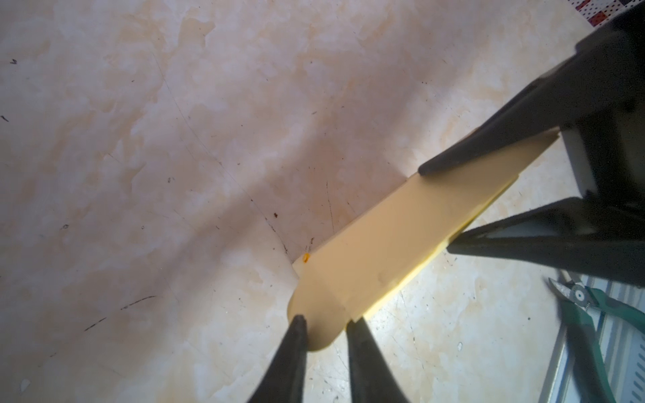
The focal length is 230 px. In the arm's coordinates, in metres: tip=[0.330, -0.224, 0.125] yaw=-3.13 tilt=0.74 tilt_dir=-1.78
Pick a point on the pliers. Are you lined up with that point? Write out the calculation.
Pliers: at (578, 297)
Going straight down, the gripper lands at: (325, 330)
Error right in the picture ≈ 0.319 m
Error up in the picture ≈ -0.013 m, after correcting for the viewing angle (in raw pixels, the point is above the landing spot)
Picture right, in the arm's axes = (cos(yaw), sin(yaw)) = (cos(-3.13), sin(-3.13)) = (-1.000, -0.012)
Picture up, in the arm's axes = (-sin(yaw), cos(yaw)) = (0.012, -1.000)
Move = error right × picture right + error up × picture up = 0.319 × (-1.000, -0.012) + (-0.013) × (0.012, -1.000) = (-0.319, 0.009) m
New position = tip + move = (0.330, -0.224) + (-0.319, 0.009) = (0.011, -0.215) m
Length of the move = √((-0.319)² + 0.009²) = 0.319 m
Lined up (within 0.02 m)? 0.319 ≥ 0.02, so no
